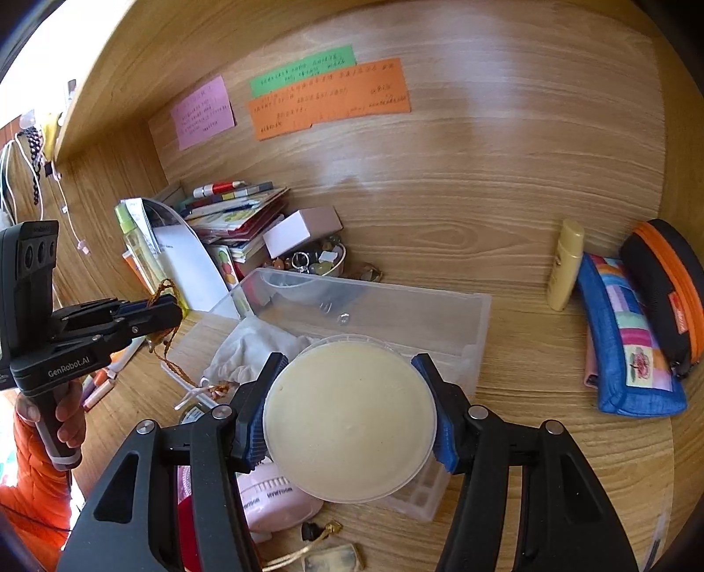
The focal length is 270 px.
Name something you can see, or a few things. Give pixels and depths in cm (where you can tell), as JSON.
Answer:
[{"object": "cord", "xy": [176, 370]}, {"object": "box", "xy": [440, 308], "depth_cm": 21.7}, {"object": "round cream-coloured tub", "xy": [350, 418], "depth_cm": 7.5}, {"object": "yellow bottle", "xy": [566, 264], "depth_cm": 21.2}]

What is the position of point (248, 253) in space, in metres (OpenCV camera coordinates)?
(-0.121, -0.049, 0.316)

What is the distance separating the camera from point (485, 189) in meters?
0.253

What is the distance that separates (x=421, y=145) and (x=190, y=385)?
317 mm

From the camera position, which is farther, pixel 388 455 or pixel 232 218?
pixel 232 218

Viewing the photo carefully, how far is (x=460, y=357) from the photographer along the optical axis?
23.5cm

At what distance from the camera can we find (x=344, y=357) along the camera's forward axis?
0.082 meters

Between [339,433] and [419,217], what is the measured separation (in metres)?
0.281

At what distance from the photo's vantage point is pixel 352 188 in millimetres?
317

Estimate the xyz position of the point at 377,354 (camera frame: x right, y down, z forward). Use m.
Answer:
(0.009, 0.019, 0.082)

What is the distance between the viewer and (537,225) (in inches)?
9.73

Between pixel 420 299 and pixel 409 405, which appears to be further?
pixel 420 299

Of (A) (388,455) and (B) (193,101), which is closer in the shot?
(A) (388,455)

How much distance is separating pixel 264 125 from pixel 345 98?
0.121 metres

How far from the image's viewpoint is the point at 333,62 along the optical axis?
0.217m

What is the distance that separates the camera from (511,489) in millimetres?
133

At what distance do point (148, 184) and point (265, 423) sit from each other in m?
0.535

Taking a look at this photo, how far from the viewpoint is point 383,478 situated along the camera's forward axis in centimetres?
6.9
